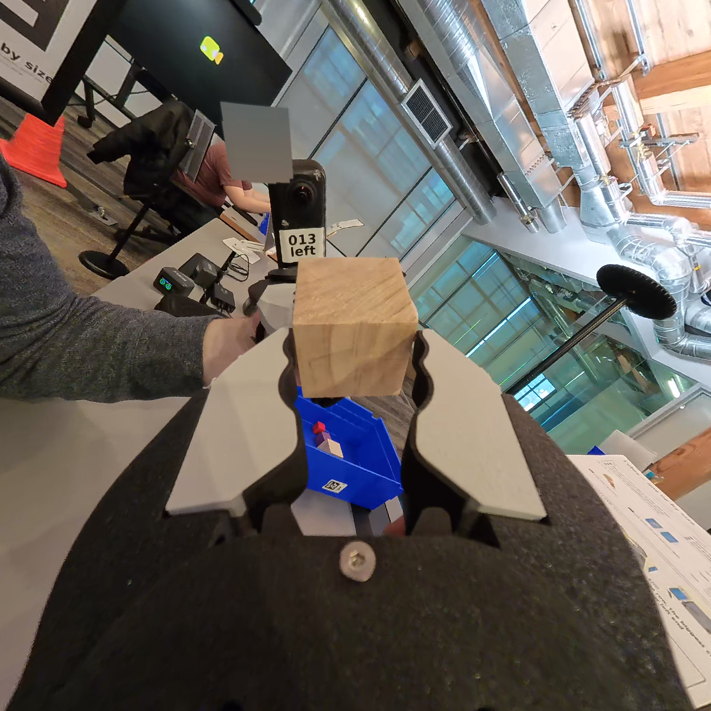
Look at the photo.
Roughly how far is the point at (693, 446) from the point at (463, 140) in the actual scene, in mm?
4193 mm

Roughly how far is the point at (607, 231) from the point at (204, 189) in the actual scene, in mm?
3575 mm

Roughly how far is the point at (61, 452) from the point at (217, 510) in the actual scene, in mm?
409 mm

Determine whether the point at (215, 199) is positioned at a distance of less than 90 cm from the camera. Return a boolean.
False

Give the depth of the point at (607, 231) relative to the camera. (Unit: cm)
291.2 cm

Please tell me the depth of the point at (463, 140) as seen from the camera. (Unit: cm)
407.7 cm

